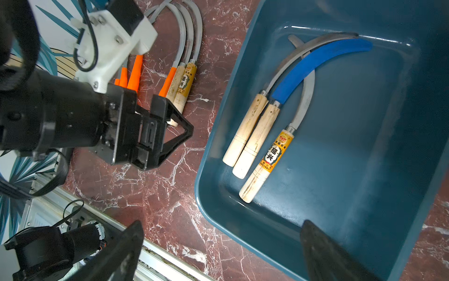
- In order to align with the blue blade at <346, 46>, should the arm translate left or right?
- Right
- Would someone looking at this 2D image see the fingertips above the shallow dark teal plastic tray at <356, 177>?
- No
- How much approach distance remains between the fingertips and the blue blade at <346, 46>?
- 22.0 cm
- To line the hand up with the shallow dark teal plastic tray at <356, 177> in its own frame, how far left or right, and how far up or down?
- 20.1 cm to the right / 6.5 cm down
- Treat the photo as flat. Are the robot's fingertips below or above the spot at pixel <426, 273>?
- Above
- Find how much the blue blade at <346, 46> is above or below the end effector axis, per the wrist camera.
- 9.8 cm up
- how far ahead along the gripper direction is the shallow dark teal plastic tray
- 12.5 cm
